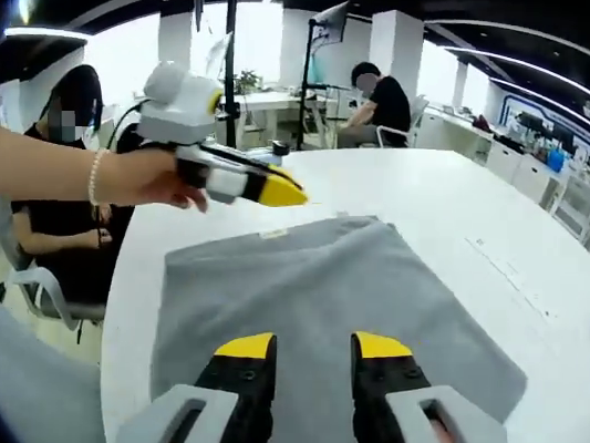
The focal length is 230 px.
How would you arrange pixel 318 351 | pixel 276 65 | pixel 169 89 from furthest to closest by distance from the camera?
pixel 276 65 → pixel 318 351 → pixel 169 89

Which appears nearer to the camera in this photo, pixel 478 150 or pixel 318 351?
pixel 318 351

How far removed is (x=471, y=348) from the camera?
0.586 feet

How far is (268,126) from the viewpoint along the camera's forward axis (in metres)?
2.759

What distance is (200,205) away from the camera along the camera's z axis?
0.773 ft

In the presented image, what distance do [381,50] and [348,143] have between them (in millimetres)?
3407

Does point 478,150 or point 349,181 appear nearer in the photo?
point 349,181

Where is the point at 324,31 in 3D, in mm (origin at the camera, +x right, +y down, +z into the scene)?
(209, -1497, 1380)

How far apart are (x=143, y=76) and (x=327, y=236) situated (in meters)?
4.868

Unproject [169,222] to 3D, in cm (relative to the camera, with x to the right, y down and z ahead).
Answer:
(-21.5, -0.1, 36.2)

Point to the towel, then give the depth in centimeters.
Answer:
[328,295], 25.4 centimeters

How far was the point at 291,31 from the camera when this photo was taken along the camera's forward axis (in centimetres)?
338.7

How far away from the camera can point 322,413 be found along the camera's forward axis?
0.145 m

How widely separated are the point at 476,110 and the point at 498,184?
6.065 metres

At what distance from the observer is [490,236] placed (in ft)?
1.149

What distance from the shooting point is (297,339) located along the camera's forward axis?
207mm

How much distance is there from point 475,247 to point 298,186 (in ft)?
1.108

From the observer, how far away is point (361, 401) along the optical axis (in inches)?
2.41
